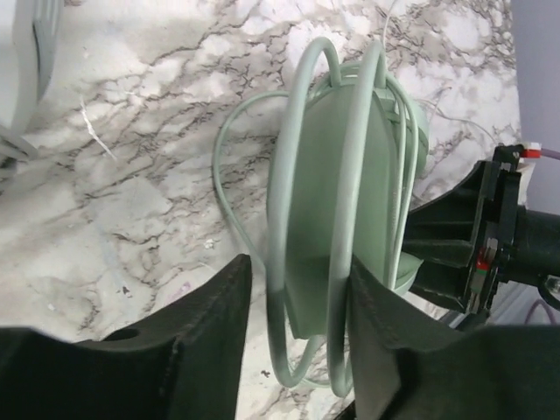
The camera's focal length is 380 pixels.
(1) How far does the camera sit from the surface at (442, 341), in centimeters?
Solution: Somewhere near 6.5cm.
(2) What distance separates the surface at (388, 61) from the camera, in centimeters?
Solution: It's 37.2cm away.
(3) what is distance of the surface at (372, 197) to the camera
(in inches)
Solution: Its depth is about 6.7in.
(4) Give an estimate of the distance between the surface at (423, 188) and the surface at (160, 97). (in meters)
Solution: ~0.297m
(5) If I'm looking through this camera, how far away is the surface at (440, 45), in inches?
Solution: 16.5in or so.
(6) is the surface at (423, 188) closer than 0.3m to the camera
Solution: no
